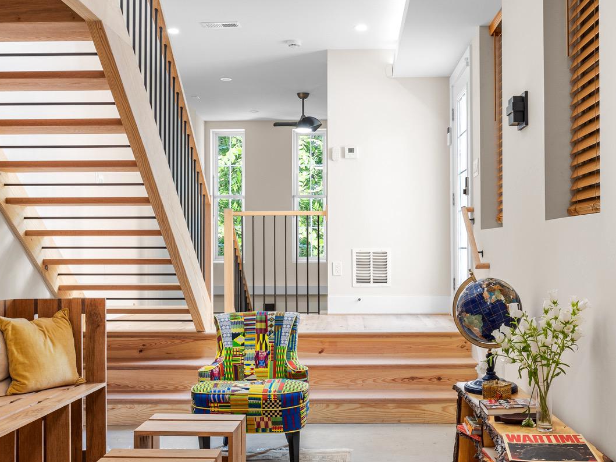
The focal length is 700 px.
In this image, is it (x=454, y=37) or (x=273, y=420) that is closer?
(x=273, y=420)

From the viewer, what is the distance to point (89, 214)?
15.4 feet

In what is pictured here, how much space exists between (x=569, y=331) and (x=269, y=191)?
839 cm

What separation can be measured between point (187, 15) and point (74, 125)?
218 cm

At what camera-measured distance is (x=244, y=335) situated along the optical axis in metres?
4.31

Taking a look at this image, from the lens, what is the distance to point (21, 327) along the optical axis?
12.7ft

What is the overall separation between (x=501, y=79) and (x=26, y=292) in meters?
3.65

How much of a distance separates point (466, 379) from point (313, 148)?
6.44 meters

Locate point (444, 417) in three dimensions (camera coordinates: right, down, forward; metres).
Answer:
(0.94, 1.28, 4.74)

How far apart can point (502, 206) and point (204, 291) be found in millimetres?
2395

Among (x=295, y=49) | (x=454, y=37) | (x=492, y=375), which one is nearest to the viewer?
(x=492, y=375)

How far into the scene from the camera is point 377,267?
7.03m

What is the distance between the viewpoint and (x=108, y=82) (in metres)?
3.54

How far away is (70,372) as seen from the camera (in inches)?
156

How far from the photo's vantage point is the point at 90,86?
3714 mm

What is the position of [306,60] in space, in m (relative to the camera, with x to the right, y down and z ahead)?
(-0.01, -1.75, 7.27)

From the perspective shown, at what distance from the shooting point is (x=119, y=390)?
5225 millimetres

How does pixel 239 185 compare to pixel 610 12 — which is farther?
pixel 239 185

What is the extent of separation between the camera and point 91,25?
3.13m

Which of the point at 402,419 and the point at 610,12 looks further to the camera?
the point at 402,419

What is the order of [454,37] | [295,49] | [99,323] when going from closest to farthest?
[99,323] → [454,37] → [295,49]

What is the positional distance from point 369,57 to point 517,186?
11.4ft

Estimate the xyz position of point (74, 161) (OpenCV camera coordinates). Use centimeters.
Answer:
(-137, -41, 417)
